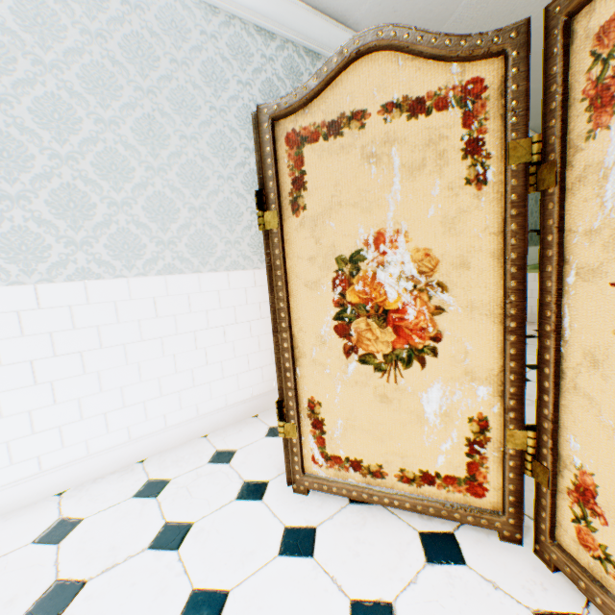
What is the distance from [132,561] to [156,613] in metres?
0.29

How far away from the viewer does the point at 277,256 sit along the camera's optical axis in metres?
1.42

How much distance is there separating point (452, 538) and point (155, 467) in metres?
1.66

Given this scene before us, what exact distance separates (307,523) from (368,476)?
35 centimetres

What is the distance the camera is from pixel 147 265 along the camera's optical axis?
1.96m

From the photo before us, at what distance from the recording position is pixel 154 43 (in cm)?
191

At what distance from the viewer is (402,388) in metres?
1.32

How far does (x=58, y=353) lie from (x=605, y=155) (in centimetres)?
245

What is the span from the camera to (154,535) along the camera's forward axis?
1396mm

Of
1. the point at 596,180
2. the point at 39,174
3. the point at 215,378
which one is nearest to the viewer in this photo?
the point at 596,180

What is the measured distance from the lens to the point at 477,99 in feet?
3.49

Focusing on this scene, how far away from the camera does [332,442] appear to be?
1484mm

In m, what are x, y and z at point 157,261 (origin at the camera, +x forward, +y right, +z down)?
(1.99, -0.97, -0.30)

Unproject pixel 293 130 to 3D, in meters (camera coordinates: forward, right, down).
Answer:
(1.33, -0.06, -0.76)

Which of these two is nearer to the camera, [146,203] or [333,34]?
[146,203]

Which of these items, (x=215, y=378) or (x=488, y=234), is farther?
(x=215, y=378)

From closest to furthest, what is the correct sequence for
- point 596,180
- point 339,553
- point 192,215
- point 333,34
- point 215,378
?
point 596,180 < point 339,553 < point 192,215 < point 215,378 < point 333,34

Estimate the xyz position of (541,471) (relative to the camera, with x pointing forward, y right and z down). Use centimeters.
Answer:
(110, 84, 59)

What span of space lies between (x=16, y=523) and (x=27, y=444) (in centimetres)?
37

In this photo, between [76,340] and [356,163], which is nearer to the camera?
[356,163]

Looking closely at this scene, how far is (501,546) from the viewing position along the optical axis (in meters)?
1.21

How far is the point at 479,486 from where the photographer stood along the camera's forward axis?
4.13 feet

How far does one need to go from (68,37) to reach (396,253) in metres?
2.11
